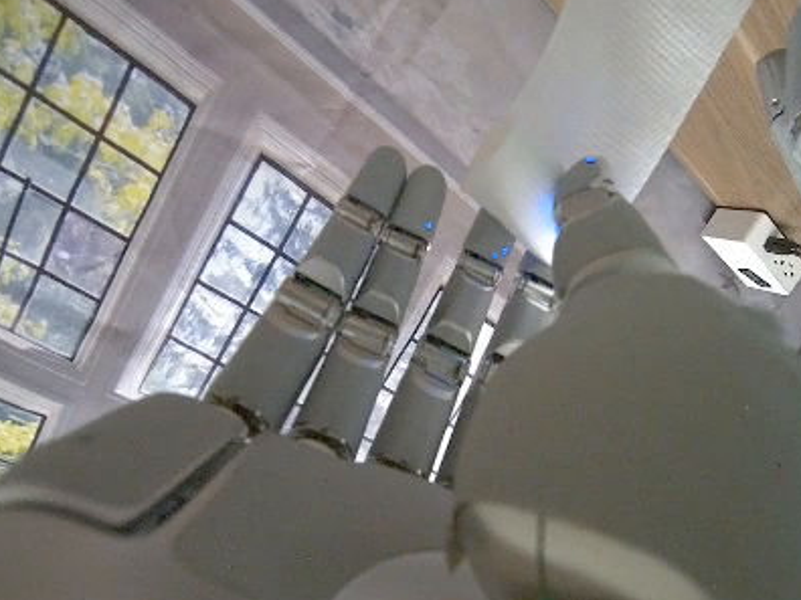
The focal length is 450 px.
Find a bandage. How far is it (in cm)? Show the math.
Location: (621, 75)
Opposite edges: (538, 58), (674, 135)
Size in pixels = √((674 - 538)² + (135 - 58)²) = 156 px
Real size ≈ 4.0 cm
Distance from the camera = focal length · real size / size in pixels = 450 · 4.0 / 156 = 11.5 cm
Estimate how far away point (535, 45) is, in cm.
50.0
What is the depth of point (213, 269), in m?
0.46
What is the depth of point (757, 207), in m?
0.60
